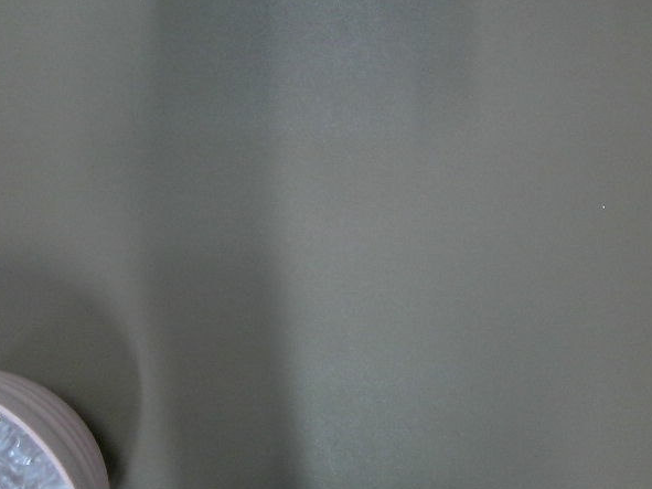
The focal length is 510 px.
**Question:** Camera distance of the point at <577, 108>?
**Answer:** approximately 13.5 inches

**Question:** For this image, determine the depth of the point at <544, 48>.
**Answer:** approximately 13.4 inches

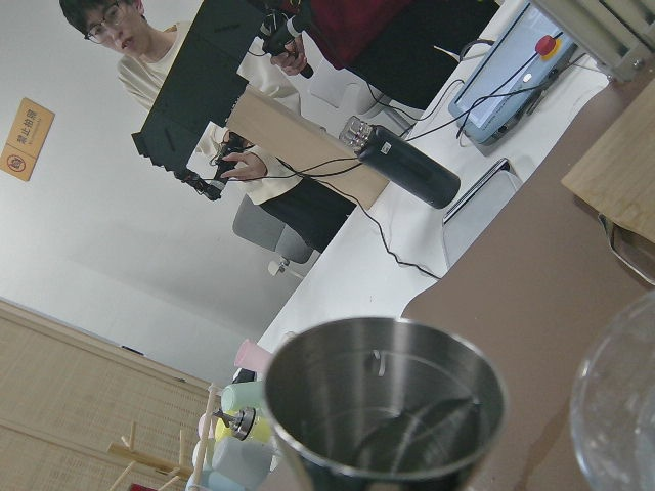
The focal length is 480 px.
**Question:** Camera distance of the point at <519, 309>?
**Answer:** approximately 17.0 inches

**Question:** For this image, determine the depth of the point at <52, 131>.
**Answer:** approximately 88.1 inches

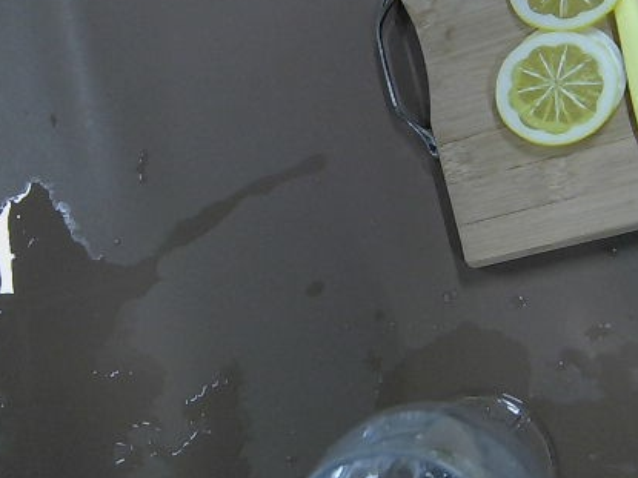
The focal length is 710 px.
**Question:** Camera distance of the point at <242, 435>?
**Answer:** approximately 15.5 inches

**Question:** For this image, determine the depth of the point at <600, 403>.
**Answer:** approximately 13.3 inches

